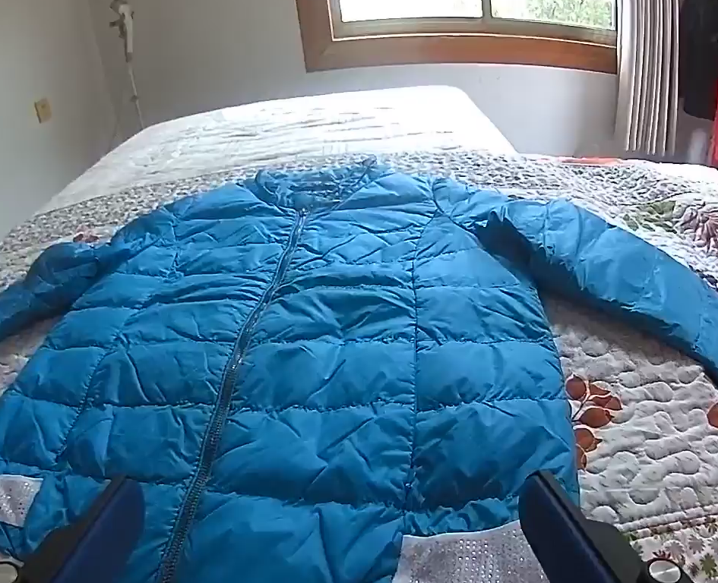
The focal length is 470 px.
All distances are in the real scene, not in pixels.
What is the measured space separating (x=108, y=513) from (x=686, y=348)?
1.293ft

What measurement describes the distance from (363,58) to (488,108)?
0.599 m

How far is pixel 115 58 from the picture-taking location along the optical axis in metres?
1.749

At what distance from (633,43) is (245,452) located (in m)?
2.237

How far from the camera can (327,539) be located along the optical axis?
207mm

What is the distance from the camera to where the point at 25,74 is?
130.6cm

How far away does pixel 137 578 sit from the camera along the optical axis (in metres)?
0.189

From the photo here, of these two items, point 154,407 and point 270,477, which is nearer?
point 270,477

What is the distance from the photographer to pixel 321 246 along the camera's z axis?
47.6cm

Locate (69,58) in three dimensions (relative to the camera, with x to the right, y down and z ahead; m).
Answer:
(-1.219, -1.061, 1.555)

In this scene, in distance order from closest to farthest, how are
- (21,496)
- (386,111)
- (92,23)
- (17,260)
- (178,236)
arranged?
(21,496), (178,236), (17,260), (386,111), (92,23)

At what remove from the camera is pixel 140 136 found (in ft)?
4.125

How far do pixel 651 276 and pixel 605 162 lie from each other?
0.458 meters

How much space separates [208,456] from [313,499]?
7.3cm

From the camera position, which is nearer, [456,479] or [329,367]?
[456,479]

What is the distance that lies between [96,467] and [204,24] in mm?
2037

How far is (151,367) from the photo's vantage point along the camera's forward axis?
321 mm

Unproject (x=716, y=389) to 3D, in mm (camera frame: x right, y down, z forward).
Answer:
(289, 68, 288)

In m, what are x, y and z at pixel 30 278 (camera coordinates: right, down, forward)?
(-0.419, -0.028, 0.491)

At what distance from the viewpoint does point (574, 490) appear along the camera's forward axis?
212mm

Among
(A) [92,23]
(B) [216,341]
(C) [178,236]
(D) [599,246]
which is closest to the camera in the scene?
(B) [216,341]

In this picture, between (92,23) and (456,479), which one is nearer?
(456,479)

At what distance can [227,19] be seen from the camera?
5.687 feet
